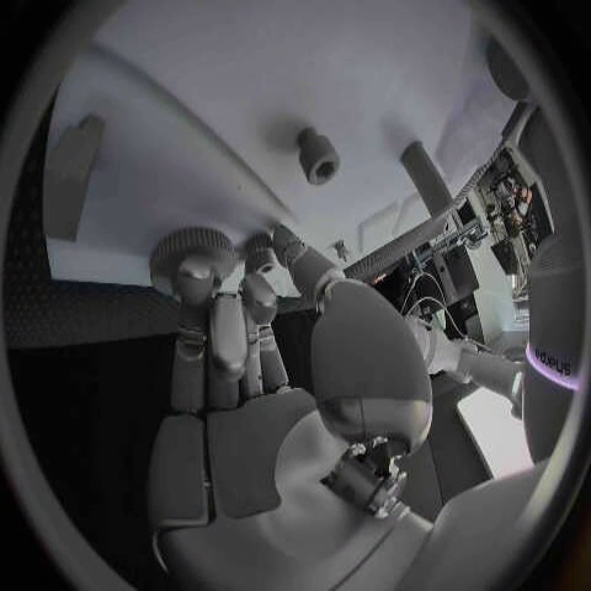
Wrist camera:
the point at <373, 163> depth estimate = 7.4 centimeters
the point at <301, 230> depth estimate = 13.7 centimeters
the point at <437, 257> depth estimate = 94.7 centimeters
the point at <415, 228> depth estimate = 29.6 centimeters
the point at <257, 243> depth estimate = 12.1 centimeters
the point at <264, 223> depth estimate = 11.0 centimeters
